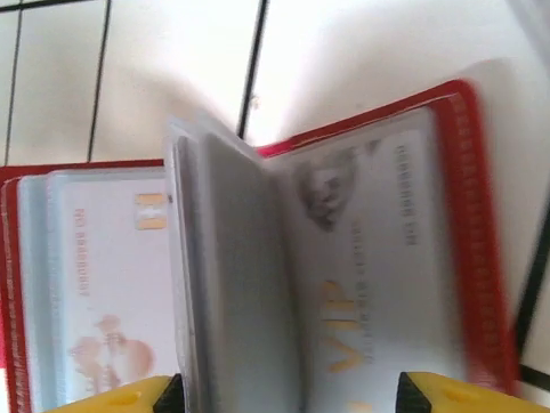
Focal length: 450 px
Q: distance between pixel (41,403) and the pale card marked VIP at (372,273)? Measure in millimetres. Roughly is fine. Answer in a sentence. Between pixel (41,403) and the pale card marked VIP at (372,273), the distance is 101mm.
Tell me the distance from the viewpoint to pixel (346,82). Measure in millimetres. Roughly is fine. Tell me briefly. The camera sees pixel (346,82) at a depth of 135mm.
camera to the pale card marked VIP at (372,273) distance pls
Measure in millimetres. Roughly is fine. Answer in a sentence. From where the picture was taken, the pale card marked VIP at (372,273) is about 120mm away.
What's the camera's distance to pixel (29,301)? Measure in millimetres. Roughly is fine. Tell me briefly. The estimated depth of pixel (29,301) from the camera is 128mm.
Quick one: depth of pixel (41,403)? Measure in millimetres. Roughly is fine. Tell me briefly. The depth of pixel (41,403) is 126mm.
